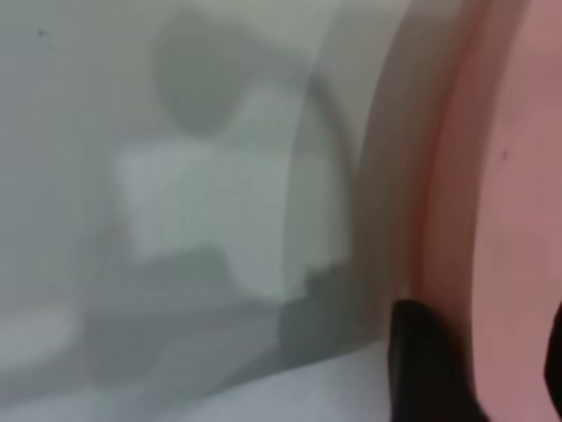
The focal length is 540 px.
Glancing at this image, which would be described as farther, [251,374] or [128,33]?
[251,374]

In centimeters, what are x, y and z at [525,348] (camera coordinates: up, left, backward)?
(-2.9, -5.2, -11.9)

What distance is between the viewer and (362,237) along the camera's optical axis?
0.127 m

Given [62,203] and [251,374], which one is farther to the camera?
[251,374]

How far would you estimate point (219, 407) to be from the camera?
113 mm

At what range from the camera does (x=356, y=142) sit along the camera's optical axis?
0.122 metres

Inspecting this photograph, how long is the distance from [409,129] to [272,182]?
0.038m

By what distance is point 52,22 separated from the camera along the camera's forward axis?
3.46 inches

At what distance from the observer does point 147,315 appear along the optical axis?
10.2 cm

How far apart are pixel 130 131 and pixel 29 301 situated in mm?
34

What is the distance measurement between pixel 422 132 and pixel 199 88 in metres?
0.055

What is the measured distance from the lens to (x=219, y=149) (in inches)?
4.10

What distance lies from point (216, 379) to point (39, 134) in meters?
0.058

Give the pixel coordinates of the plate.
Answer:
[519,219]

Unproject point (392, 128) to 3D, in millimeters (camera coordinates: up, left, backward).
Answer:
(21, -25, -125)

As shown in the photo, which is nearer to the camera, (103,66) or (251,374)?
(103,66)

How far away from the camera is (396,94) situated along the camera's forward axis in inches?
4.87

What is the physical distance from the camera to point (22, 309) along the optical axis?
9.3 cm
